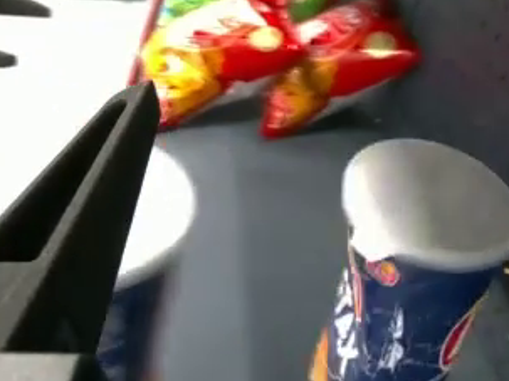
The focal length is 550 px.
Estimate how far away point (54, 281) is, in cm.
7.9
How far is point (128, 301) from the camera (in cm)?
17.0
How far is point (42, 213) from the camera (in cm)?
9.1
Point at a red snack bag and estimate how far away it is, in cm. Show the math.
Location: (363, 52)
Opposite edges: (268, 94), (401, 25)
Span in the image = √((401 − 268)² + (94 − 25)²) = 150 px
Physical span ≈ 17.6 cm
Depth = focal length × physical span ÷ span in the image = 550 × 17.6 ÷ 150 = 64.5 cm
